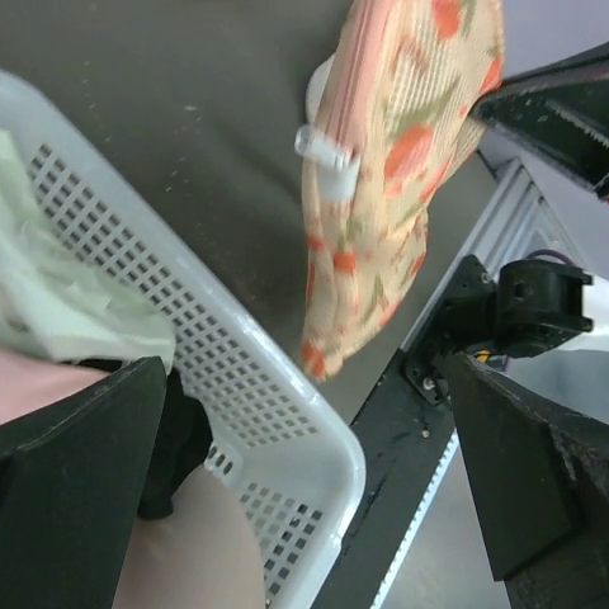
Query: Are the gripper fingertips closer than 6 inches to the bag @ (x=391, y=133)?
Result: yes
